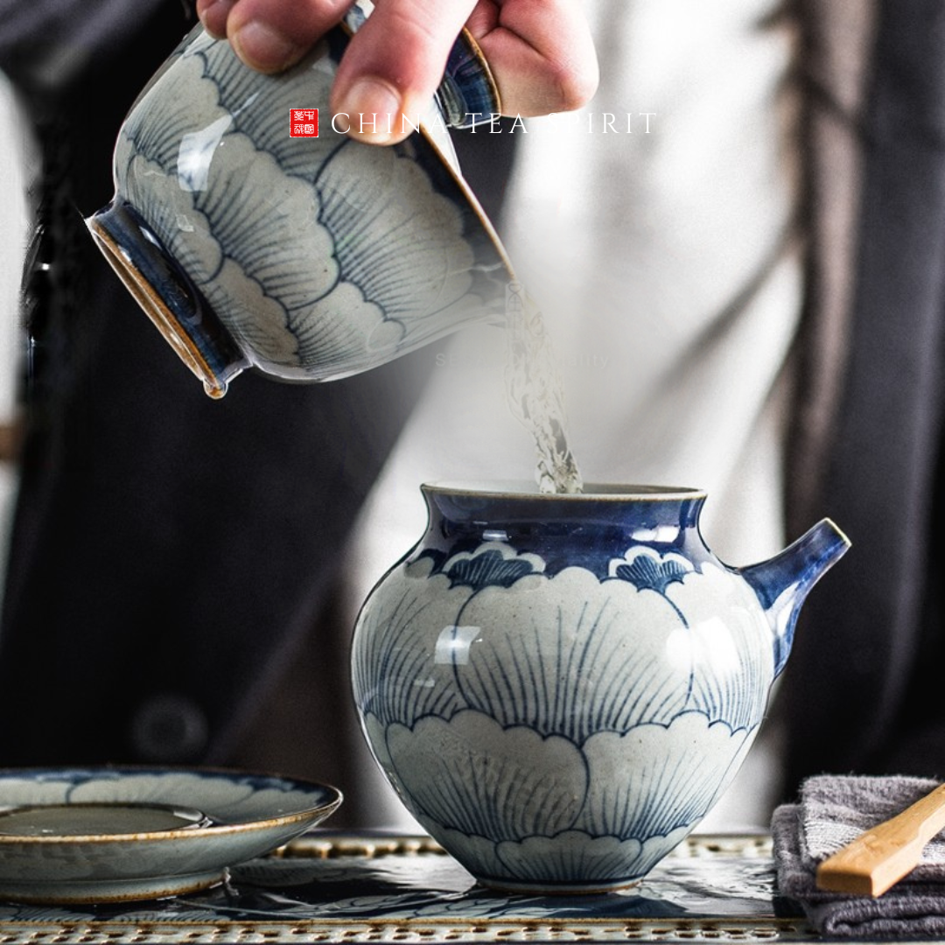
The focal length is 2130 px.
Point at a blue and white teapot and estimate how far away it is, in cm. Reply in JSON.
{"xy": [571, 677], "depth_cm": 47.1}
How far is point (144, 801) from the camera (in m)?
0.545
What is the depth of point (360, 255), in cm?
46.3
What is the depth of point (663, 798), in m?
0.481
